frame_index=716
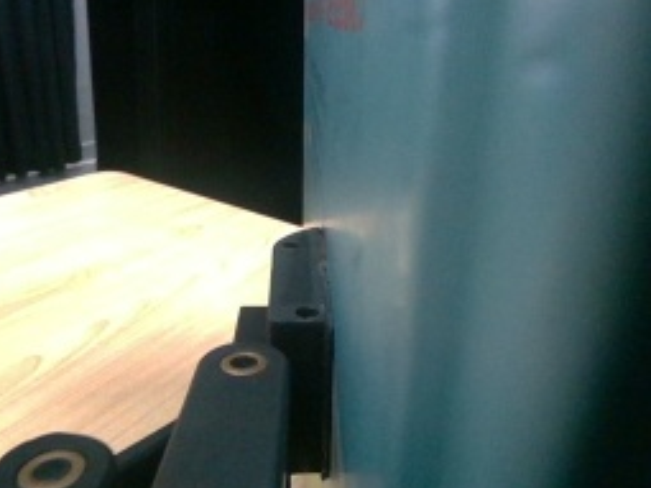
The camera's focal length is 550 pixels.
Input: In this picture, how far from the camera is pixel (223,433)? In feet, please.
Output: 0.2 ft.
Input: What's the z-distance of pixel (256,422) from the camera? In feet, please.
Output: 0.2 ft.
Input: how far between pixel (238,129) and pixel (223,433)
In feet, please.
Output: 4.1 ft.
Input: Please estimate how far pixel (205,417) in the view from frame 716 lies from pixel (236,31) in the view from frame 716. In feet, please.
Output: 4.1 ft.
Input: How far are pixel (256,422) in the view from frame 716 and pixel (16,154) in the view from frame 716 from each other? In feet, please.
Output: 7.6 ft.
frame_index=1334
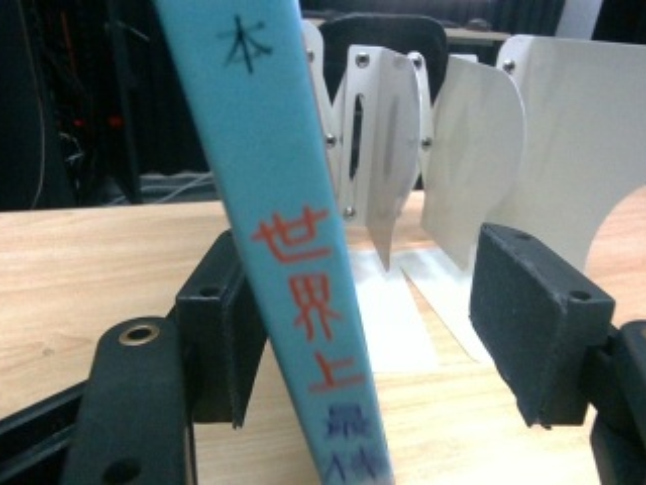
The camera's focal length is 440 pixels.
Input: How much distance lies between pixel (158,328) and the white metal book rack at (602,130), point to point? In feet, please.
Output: 0.9 ft.
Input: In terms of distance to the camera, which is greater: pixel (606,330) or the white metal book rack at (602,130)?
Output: The white metal book rack at (602,130).
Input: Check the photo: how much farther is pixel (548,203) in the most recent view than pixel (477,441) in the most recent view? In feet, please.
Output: 0.3 ft.
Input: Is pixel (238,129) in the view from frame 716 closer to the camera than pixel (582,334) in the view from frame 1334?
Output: No.
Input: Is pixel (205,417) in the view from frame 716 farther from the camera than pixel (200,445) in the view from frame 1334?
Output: No.
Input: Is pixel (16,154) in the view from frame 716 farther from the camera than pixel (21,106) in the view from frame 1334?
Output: Yes.
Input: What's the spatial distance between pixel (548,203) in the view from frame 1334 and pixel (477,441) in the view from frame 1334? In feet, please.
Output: 0.6 ft.
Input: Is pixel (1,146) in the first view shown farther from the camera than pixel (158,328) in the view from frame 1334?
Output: Yes.
